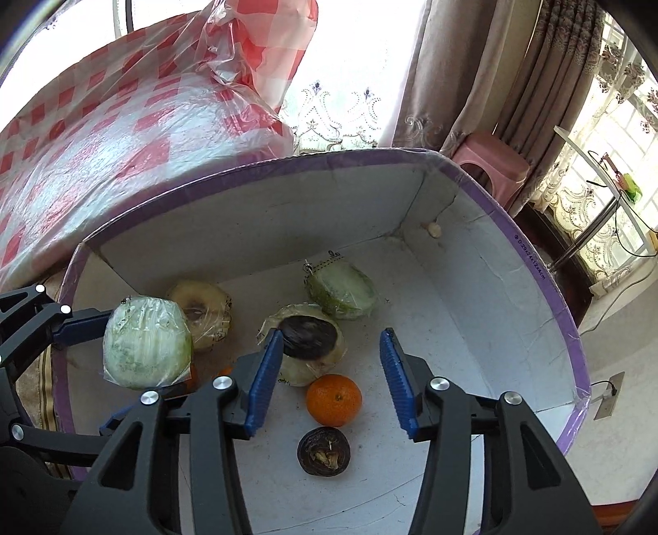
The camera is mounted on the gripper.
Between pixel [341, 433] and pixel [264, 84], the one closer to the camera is pixel [341, 433].
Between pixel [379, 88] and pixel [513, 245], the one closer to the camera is pixel [513, 245].
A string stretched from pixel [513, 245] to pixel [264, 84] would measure 37 cm.
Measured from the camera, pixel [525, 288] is 15 cm away.
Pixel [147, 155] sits 17 cm from the camera.
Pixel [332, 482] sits 15 cm from the camera.
